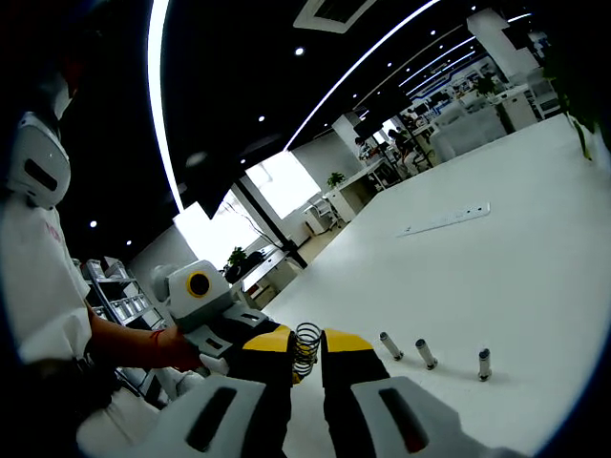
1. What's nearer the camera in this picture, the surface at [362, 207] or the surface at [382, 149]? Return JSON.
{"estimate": "surface at [382, 149]"}
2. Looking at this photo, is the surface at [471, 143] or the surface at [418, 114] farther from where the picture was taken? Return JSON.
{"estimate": "surface at [418, 114]"}
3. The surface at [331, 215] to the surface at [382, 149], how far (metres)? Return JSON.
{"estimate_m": 1.93}
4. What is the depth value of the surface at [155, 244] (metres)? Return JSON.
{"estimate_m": 3.64}
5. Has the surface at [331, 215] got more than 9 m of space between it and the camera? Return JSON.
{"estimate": false}
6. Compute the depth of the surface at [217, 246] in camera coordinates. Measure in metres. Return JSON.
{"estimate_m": 4.23}
